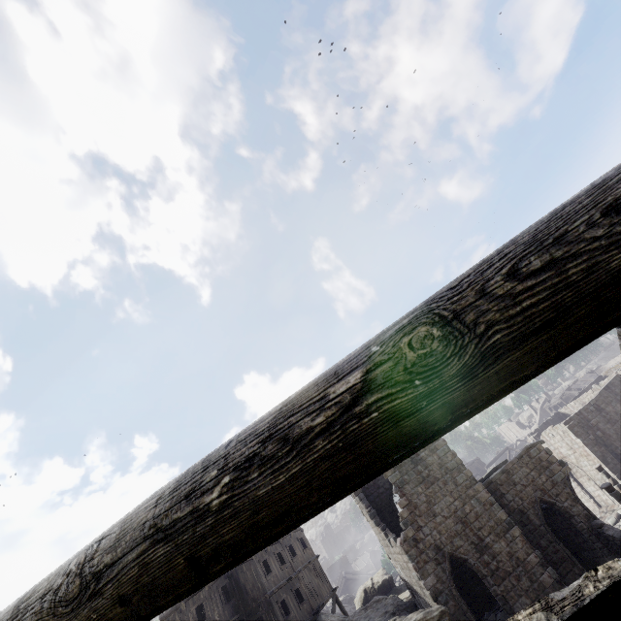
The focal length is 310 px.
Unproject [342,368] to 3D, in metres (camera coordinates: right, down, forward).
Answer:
(0.12, 0.23, 1.22)

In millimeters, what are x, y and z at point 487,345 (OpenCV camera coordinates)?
(556, 111, 976)

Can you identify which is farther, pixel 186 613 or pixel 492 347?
pixel 186 613

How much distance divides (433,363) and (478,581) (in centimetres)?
2755

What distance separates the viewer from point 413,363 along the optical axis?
1059mm

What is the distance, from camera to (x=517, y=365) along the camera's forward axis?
0.98 m

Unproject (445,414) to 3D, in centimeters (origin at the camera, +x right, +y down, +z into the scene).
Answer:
(45, 35, 104)

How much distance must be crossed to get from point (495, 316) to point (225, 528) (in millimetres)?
1247

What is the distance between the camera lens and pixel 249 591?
22312 millimetres

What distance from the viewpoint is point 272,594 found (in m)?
22.0

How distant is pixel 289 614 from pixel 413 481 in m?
14.1

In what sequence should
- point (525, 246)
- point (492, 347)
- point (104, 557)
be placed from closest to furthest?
point (492, 347), point (525, 246), point (104, 557)

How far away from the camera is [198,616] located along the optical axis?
2098cm

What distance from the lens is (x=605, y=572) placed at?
8.32 feet

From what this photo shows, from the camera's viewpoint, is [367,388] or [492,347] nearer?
[492,347]

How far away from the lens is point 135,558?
4.30 feet

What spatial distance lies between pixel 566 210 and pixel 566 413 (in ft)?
163

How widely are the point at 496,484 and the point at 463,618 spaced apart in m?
7.27

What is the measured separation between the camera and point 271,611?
2133cm

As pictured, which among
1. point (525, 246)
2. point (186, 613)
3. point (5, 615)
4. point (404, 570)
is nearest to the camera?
point (525, 246)

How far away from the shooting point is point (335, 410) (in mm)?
1130

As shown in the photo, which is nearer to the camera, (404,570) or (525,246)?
(525,246)

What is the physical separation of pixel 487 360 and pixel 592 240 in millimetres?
477
